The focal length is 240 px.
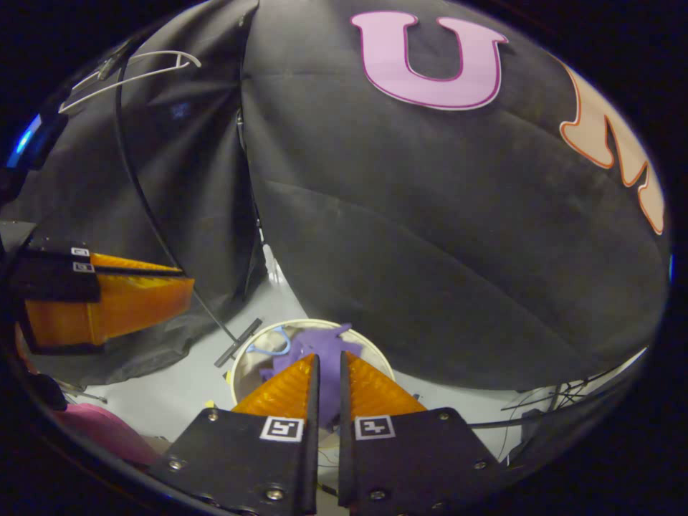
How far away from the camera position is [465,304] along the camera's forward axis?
1.568 ft

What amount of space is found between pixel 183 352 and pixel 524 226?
1237 mm

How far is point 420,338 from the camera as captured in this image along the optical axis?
635 mm

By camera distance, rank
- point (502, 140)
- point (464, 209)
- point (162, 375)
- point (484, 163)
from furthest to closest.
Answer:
point (162, 375), point (464, 209), point (484, 163), point (502, 140)

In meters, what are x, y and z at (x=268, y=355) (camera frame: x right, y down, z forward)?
(-0.173, 0.256, 0.468)

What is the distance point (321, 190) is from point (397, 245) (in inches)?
9.37

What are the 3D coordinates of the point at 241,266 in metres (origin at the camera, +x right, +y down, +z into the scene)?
(-0.414, 0.037, 0.865)

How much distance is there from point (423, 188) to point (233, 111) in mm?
593

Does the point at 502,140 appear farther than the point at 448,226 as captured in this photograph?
No

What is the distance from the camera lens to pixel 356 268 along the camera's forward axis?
24.77 inches

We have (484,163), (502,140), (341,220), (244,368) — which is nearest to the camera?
(502,140)

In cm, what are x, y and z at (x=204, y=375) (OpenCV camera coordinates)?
(-56.1, 54.5, 68.9)

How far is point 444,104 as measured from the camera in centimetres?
27.2

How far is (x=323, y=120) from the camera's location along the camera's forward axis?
1.365 feet

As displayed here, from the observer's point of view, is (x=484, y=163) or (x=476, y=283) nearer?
(x=484, y=163)

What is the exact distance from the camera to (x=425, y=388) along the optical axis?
0.662 meters

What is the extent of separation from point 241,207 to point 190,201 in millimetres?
210

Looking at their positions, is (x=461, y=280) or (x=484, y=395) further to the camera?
(x=484, y=395)

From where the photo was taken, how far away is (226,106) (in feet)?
1.505

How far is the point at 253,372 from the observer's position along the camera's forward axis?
433 millimetres

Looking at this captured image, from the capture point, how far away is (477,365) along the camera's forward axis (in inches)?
21.18

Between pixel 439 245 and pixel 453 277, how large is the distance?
0.092 metres

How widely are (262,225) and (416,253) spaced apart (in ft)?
1.849
